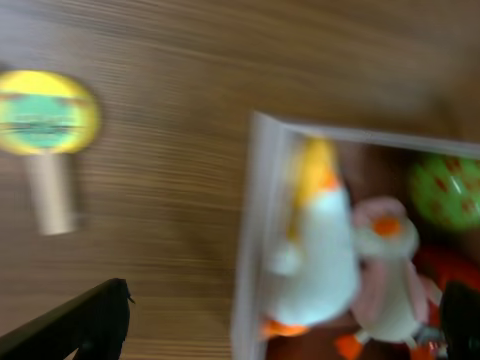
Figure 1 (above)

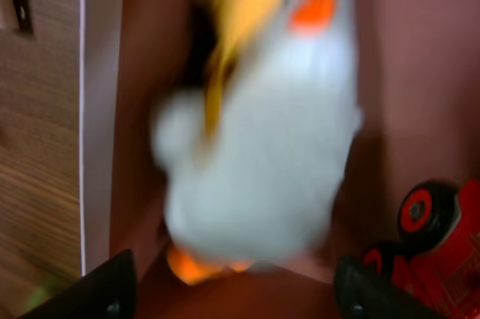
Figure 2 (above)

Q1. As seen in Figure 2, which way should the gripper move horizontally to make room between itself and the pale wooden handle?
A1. right

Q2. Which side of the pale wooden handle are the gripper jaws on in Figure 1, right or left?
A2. right

